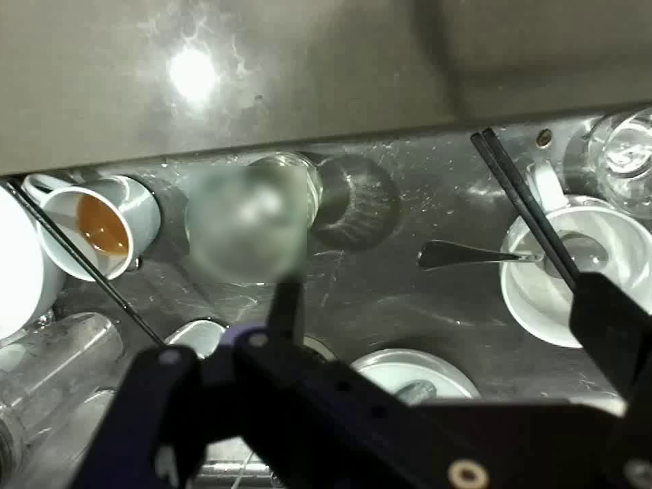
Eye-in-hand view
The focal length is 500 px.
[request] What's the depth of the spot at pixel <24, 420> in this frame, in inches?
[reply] 15.9 in.
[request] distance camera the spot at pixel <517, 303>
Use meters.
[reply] Looks like 0.441 m.
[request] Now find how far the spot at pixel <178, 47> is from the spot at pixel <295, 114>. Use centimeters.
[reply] That's roughly 7.0 cm.
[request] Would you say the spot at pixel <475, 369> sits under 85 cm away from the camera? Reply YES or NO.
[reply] YES
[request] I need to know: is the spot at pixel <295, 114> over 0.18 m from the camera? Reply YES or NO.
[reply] YES
